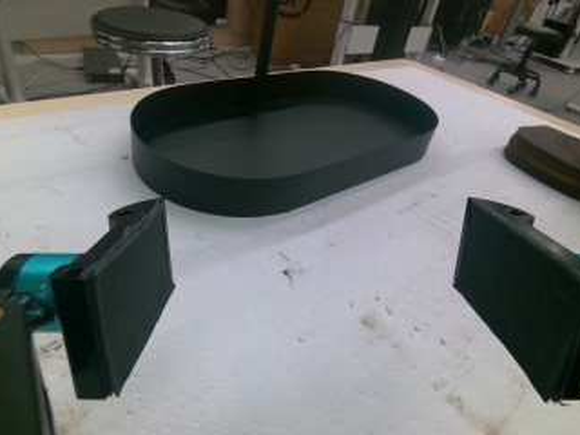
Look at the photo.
The distance between the lens and the black oval tray at pixel (285, 182) is 0.25 metres.
The distance between the lens and the spot at (316, 347) is 0.18 metres.
The distance between the lens and the spot at (171, 180) is 0.24 metres.
